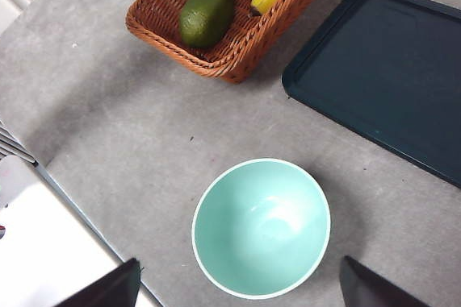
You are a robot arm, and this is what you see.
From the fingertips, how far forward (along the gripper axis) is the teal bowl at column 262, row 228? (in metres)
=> Approximately 0.210 m.
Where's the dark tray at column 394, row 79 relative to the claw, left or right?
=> Right.
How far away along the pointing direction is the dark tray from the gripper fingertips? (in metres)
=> Approximately 0.274 m.
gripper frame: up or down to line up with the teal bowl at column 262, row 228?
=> Down.
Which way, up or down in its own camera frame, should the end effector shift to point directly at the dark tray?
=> Up.
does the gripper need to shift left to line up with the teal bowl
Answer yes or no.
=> No.
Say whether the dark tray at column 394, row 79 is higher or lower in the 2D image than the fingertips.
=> Higher.
